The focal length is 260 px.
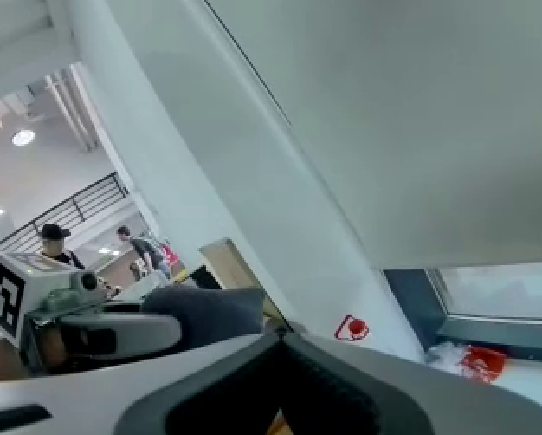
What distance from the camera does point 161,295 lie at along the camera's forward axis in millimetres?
212

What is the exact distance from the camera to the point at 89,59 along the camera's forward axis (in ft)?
4.086

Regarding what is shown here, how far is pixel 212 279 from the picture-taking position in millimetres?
724

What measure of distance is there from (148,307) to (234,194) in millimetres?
354

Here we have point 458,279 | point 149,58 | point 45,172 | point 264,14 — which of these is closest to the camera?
point 264,14

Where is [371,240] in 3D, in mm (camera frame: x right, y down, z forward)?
(225, 51, 559)

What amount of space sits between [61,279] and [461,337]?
854mm

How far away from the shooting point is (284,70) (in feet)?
1.627

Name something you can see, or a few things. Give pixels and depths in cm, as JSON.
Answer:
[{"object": "cloth", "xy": [203, 309], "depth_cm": 20.2}]

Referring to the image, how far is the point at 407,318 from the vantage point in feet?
2.121

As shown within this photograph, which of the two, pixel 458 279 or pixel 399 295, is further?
pixel 458 279

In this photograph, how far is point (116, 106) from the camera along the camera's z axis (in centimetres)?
112.2

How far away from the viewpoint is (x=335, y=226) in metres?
0.612

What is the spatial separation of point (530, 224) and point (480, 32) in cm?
25.9

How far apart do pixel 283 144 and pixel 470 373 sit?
74.5cm

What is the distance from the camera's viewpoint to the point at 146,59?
0.509 m

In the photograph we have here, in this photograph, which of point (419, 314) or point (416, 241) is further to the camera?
point (419, 314)

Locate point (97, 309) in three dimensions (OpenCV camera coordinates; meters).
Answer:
(-0.168, 0.089, 0.224)
